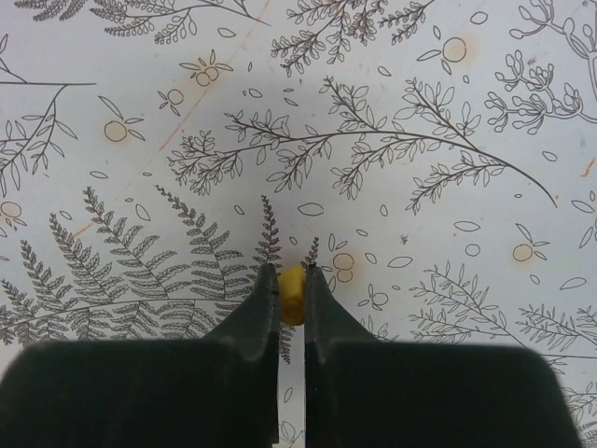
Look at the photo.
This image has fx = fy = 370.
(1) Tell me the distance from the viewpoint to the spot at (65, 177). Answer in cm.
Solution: 14.7 centimeters
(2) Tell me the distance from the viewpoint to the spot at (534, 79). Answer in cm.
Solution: 14.1 centimeters
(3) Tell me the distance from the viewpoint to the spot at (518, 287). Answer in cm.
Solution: 16.2 centimeters
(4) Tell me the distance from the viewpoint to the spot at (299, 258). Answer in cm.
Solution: 15.7 centimeters
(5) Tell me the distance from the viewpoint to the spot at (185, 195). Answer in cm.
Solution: 14.9 centimeters
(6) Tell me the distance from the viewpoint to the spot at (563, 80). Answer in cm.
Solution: 14.2 centimeters
